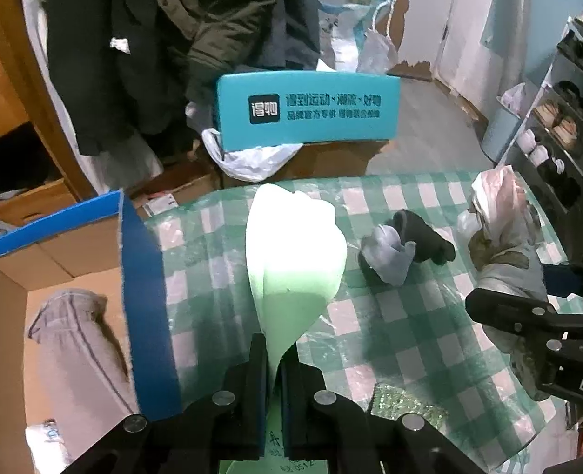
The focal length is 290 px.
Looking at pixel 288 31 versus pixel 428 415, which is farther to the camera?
pixel 288 31

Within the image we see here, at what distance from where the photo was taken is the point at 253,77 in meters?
0.407

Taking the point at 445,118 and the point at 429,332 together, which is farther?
the point at 445,118

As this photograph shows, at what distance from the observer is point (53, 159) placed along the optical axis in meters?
0.518

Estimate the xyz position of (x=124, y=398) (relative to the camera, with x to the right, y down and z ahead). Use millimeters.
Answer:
(-146, 140, 190)

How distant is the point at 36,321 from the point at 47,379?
0.059 meters

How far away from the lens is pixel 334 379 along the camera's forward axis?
0.798 ft

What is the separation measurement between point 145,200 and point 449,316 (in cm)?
72.3

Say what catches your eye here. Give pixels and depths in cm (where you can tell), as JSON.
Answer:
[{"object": "checked table", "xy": [402, 327], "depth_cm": 28.5}, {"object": "green insole", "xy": [295, 257], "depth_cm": 12.9}, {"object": "shoe rack", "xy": [574, 117]}]

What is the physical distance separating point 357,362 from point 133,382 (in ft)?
0.676

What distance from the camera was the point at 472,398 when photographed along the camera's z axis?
9.18 inches

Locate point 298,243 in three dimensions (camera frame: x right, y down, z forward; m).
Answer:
(0.003, 0.003, 0.131)

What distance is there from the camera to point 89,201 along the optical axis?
204 millimetres

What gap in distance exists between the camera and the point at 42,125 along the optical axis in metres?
0.447

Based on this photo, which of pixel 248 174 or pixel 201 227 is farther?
pixel 248 174

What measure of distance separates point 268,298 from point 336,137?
457 millimetres

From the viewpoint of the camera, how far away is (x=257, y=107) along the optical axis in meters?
0.438

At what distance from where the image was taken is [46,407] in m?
0.185
